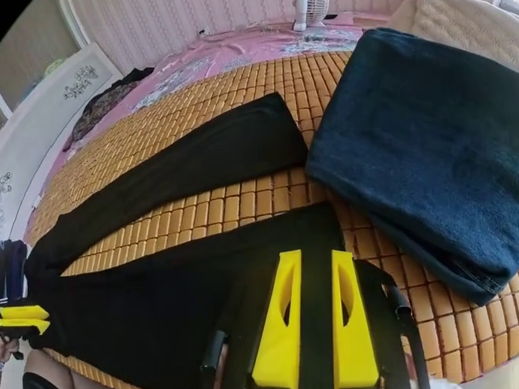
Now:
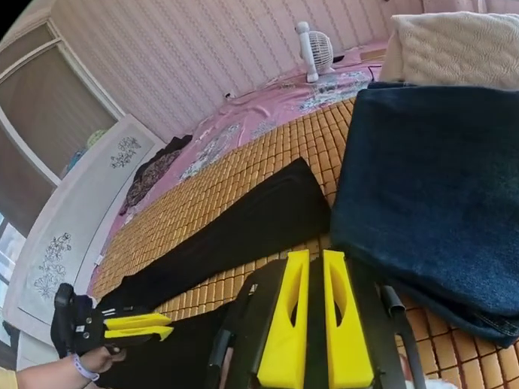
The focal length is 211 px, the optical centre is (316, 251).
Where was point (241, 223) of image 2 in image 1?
[198, 151]
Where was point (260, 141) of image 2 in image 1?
[231, 75]
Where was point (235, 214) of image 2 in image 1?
[192, 141]
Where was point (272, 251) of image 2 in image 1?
[233, 181]
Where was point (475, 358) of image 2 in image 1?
[451, 314]
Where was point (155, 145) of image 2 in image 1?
[112, 76]
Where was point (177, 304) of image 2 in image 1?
[113, 242]
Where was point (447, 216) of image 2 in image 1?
[438, 164]
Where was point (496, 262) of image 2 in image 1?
[481, 217]
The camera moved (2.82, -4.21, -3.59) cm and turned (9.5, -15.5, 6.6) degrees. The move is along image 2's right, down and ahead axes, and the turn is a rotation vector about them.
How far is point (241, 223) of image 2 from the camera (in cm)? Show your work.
Match in image 1: (198, 151)
Lens distortion: too large to triangulate
Depth ≈ 44.1 cm
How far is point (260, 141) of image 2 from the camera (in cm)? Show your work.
Match in image 1: (231, 75)
Lens distortion: too large to triangulate
Depth ≈ 65.2 cm
